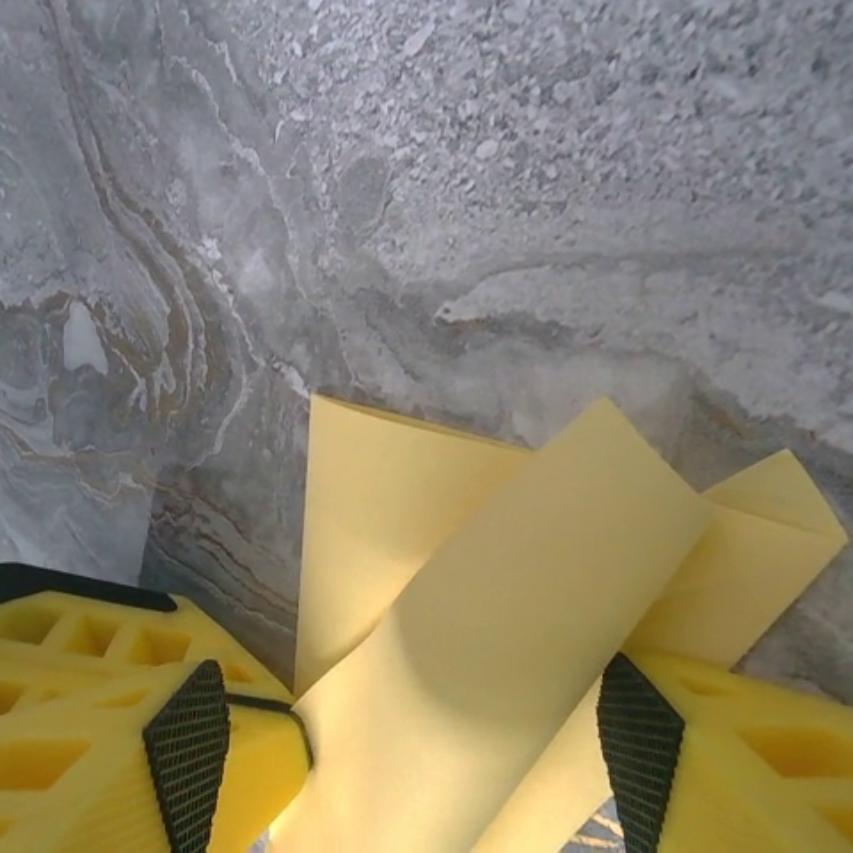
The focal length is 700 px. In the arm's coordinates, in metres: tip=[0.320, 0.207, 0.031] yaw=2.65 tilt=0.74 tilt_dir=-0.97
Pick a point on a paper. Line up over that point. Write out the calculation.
Paper: pixel (509, 606)
Going straight down, the gripper lands at: (422, 684)
Gap right in the image ≈ 0.013 m
Gap up in the image ≈ 0.014 m
Image right, in the arm's axes = (cos(yaw), sin(yaw)) = (cos(2.65), sin(2.65)) = (-0.882, 0.472)
Image up, in the arm's axes = (-sin(yaw), cos(yaw)) = (-0.472, -0.882)
Move = gap right × image right + gap up × image up = 0.013 × (-0.882, 0.472) + 0.014 × (-0.472, -0.882) = (-0.018, -0.006) m
New position = tip + move = (0.320, 0.207) + (-0.018, -0.006) = (0.302, 0.201) m
Length of the move = √((-0.018)² + (-0.006)²) = 0.019 m
Lined up before the move (within 0.02 m)? 0.019 < 0.02, so yes
